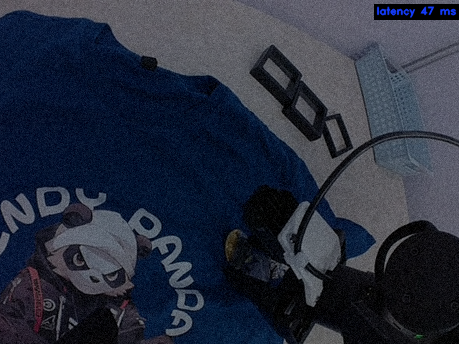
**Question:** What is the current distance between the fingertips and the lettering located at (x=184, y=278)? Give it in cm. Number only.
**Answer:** 16.6

